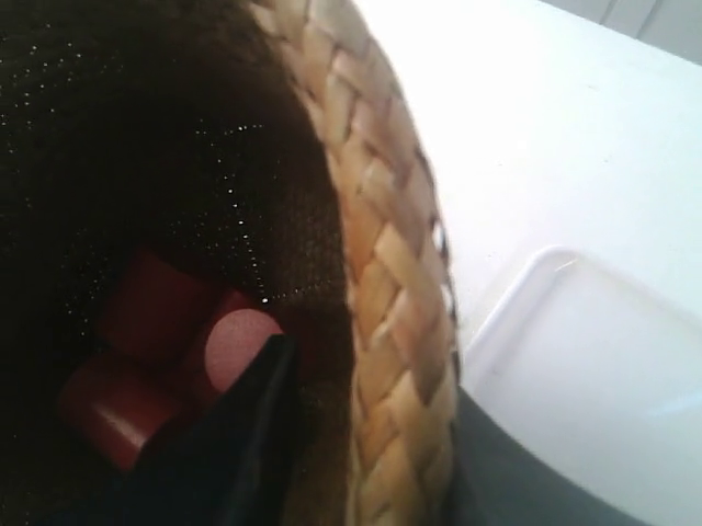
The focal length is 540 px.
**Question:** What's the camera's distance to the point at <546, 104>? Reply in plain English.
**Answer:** From the lens, the point at <546, 104> is about 445 mm away.

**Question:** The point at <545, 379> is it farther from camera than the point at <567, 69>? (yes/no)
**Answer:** No

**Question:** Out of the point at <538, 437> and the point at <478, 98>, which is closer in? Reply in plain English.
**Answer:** Weighing the point at <538, 437> against the point at <478, 98> for camera distance, the nearer is the point at <538, 437>.

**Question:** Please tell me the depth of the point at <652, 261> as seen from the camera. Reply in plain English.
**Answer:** Along the camera's viewing axis, the point at <652, 261> is 376 mm out.

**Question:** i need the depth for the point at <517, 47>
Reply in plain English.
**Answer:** Looking through the camera, the point at <517, 47> is about 476 mm away.

